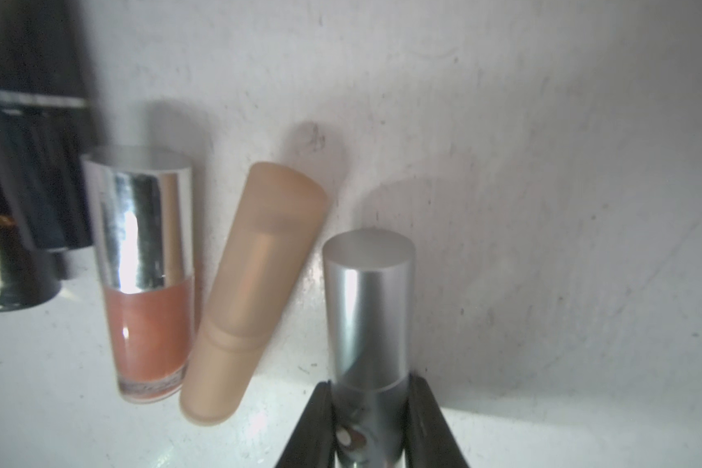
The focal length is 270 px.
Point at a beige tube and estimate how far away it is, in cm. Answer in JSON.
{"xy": [266, 209], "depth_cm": 6.8}
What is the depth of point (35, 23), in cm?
6.5
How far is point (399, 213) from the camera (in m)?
0.075
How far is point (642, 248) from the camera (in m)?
0.069
